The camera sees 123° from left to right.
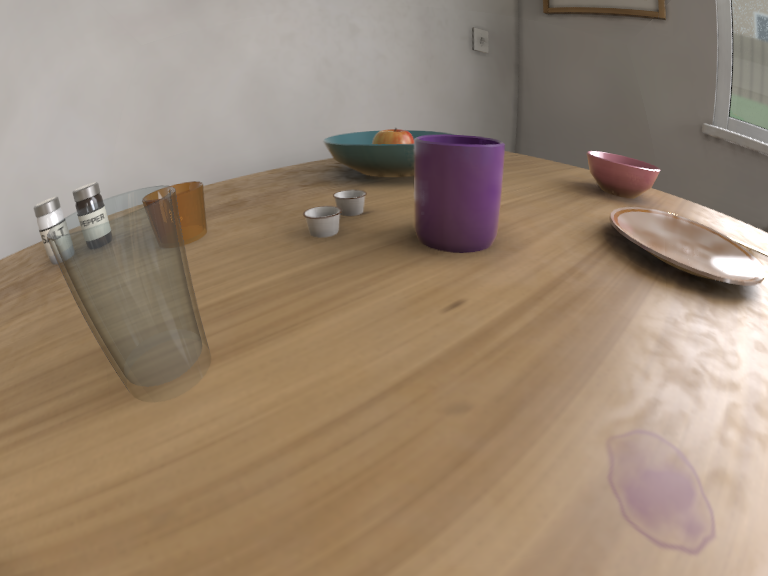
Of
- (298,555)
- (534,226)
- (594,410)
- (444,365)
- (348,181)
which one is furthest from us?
(348,181)

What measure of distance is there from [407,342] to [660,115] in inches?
46.20

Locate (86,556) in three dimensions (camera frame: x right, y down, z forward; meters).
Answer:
(-0.115, 0.104, 0.076)

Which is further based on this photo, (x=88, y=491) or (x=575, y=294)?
(x=575, y=294)

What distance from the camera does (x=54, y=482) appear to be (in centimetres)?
10.0

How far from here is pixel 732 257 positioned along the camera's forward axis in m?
0.272

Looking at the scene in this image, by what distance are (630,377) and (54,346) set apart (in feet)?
1.253

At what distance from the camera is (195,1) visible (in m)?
0.472

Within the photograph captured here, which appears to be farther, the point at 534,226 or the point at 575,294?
the point at 534,226

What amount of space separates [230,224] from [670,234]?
1.726 feet

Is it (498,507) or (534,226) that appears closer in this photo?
(498,507)

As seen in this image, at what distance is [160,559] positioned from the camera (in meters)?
0.085

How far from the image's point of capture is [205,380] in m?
0.170

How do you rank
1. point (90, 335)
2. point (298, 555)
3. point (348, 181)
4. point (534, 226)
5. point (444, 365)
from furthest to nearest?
point (348, 181), point (534, 226), point (90, 335), point (444, 365), point (298, 555)

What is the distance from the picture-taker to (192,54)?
52.4cm

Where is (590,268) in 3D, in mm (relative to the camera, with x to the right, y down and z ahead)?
(175, -16, 269)

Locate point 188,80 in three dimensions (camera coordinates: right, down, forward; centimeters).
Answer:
(-38.0, -40.3, 54.4)

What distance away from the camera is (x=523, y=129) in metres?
1.215

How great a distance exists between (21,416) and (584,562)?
11.46 inches

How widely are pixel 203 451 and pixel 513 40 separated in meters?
1.450

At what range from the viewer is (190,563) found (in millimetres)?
86

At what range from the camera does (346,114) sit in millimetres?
797

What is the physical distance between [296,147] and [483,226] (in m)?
0.609
